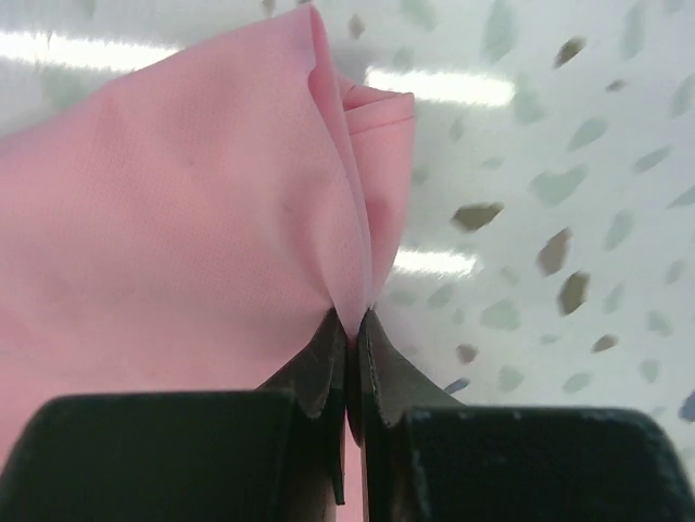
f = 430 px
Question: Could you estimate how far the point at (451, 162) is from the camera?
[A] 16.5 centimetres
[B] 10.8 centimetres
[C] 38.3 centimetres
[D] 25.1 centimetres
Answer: [A]

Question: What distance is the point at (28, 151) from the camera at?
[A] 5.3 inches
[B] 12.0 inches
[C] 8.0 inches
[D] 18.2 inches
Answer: [A]

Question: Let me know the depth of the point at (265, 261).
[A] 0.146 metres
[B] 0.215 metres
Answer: [A]

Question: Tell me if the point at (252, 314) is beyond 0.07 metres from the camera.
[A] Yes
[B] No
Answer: [A]

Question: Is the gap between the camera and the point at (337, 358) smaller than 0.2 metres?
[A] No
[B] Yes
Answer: [B]

